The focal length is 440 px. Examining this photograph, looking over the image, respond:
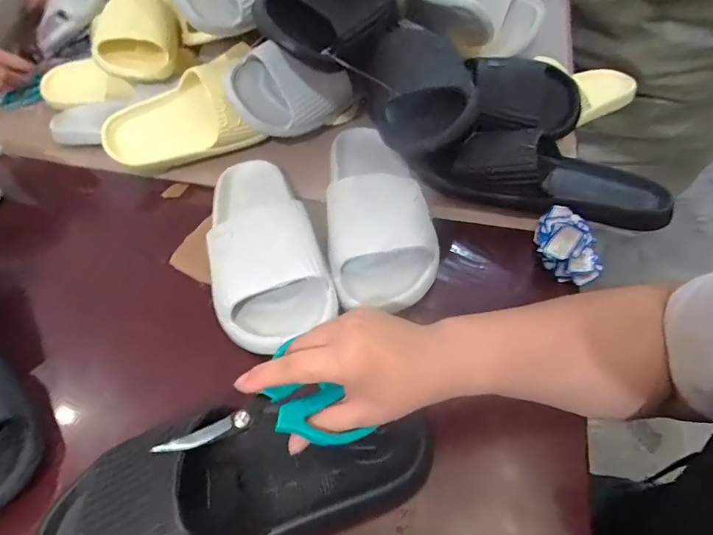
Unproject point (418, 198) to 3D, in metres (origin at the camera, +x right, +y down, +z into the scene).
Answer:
(0.061, -0.068, 0.434)

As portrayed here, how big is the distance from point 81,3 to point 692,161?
1408 millimetres

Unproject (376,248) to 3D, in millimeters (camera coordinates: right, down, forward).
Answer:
(18, -18, 410)

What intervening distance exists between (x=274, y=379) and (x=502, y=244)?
29.4 cm

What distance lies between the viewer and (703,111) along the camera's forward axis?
1.021 m

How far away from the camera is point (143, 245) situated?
53.6 centimetres

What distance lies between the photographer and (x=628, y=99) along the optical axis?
1.900 ft

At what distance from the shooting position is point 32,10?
0.777 meters

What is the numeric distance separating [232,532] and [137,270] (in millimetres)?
357

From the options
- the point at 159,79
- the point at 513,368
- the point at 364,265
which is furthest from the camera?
the point at 159,79

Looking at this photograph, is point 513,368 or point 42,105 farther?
point 42,105

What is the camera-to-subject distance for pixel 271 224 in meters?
0.407

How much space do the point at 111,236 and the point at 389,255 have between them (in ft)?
1.158

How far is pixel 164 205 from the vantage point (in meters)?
0.540

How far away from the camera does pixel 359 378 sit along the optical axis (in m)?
0.266

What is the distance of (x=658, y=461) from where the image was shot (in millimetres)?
554

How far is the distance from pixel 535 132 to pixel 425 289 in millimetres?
231

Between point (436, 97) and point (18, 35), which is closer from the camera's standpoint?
point (436, 97)

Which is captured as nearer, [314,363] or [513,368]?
[314,363]

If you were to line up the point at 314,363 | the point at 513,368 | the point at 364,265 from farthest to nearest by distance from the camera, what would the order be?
the point at 364,265 > the point at 513,368 > the point at 314,363

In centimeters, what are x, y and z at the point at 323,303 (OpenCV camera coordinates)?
(-3.0, 3.3, 40.2)

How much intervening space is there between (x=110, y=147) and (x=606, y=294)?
0.552 meters

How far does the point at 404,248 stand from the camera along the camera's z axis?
16.12 inches
